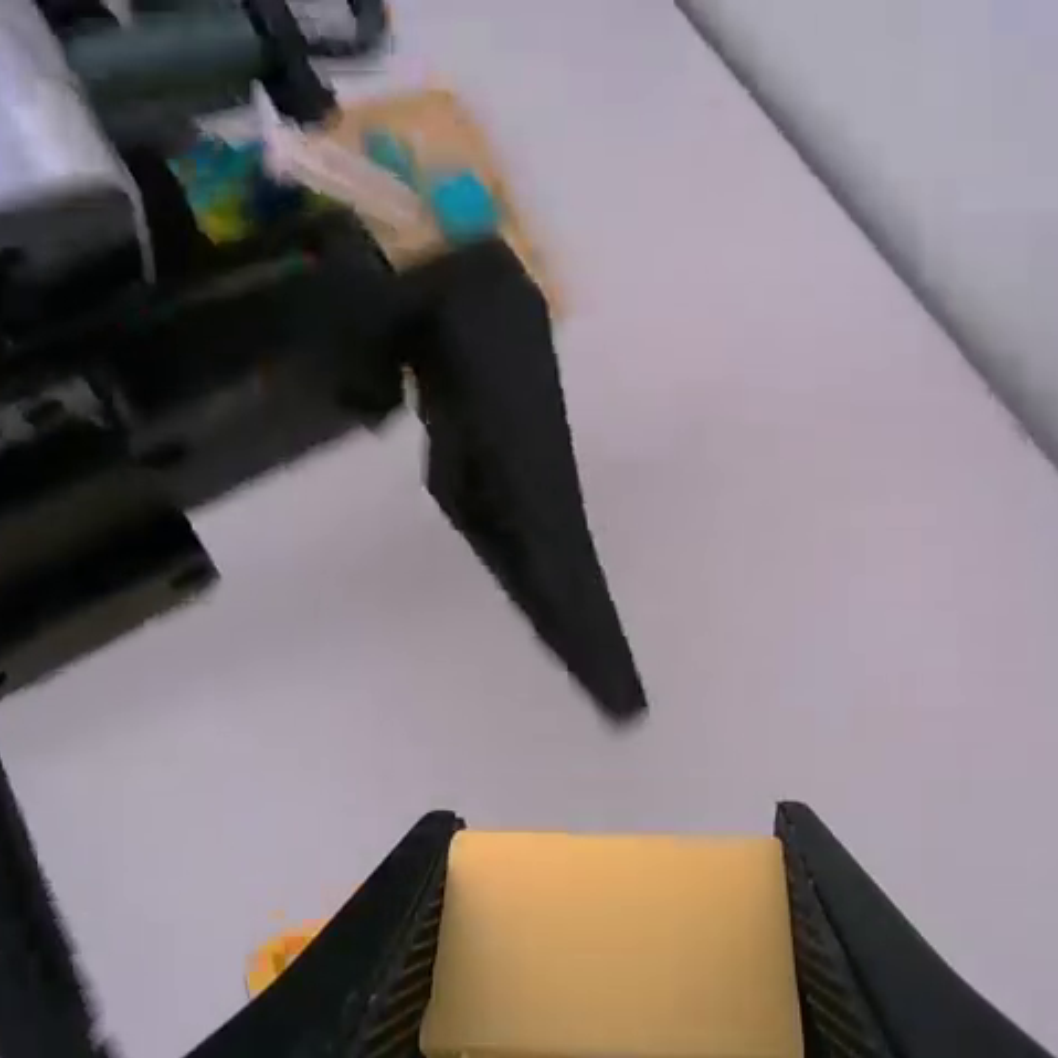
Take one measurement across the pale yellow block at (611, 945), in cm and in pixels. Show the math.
Actual size ≈ 3.2 cm
Edge pixels: (440, 945), (791, 945)
Size in the image = 791 - 440 = 351 px
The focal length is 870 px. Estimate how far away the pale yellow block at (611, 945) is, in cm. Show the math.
Distance = focal length * actual size / size in the image = 870 * 3.2 / 351 = 7.9 cm
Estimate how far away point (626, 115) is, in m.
0.625
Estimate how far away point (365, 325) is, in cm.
14.2
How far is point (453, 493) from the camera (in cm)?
18.5
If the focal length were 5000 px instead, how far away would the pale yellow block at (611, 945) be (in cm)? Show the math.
Distance = focal length * actual size / size in the image = 5000 * 3.2 / 351 = 45.6 cm
